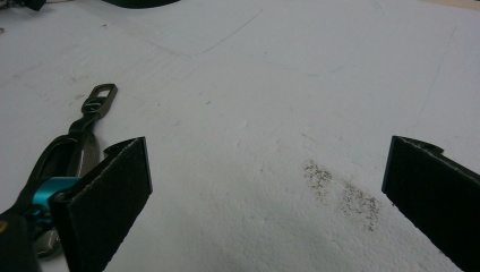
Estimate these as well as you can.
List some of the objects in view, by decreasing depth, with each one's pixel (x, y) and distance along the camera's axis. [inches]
1. black object: [75, 153], 6.5 in
2. black object: [440, 196], 3.1 in
3. black metal tool: [92, 205], 2.9 in

